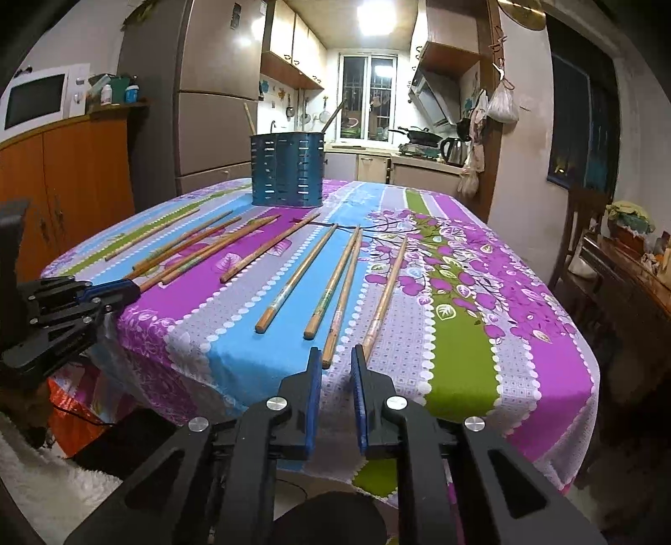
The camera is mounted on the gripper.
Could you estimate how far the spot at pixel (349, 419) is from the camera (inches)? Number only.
5.4
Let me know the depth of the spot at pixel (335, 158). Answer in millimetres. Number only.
2860
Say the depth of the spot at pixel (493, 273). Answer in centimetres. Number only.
25.6
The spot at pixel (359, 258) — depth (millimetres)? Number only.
269
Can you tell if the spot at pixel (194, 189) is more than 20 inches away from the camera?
Yes
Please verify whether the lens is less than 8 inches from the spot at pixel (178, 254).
No
